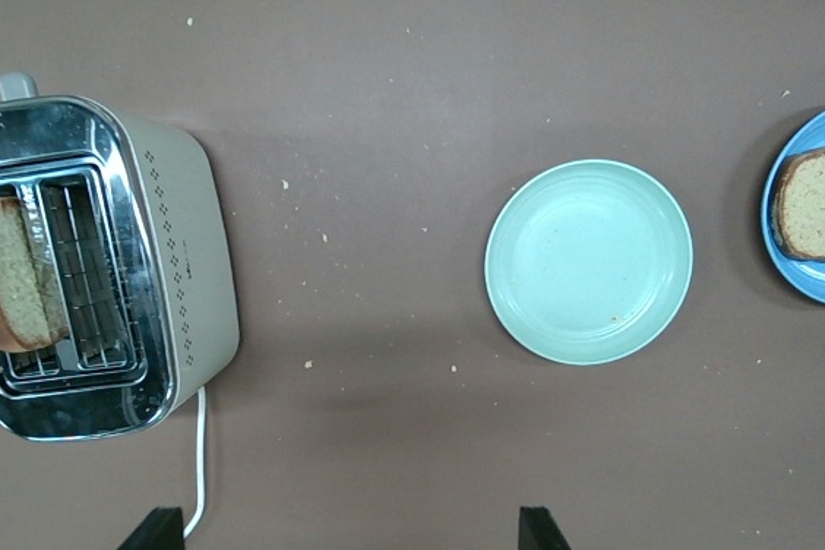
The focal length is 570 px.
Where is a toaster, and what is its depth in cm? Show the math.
Position in the image: (113, 187)
Edge pixels: (50, 96), (125, 432)
Size in pixels = sqrt((125 - 50)^2 + (432 - 96)^2) = 344 px
True size: about 24.2 cm
Depth = focal length * true size / size in pixels = 570 * 24.2 / 344 = 40.1 cm
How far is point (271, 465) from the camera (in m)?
0.616
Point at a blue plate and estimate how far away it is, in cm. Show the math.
Position in the image: (591, 247)
Edge pixels: (486, 261), (692, 261)
Size in pixels = 692 - 486 = 206 px
True size: about 19.8 cm
Depth = focal length * true size / size in pixels = 570 * 19.8 / 206 = 54.8 cm
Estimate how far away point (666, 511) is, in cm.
60.9
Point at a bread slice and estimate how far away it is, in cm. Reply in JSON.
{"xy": [12, 299], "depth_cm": 37.3}
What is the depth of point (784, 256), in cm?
54.6
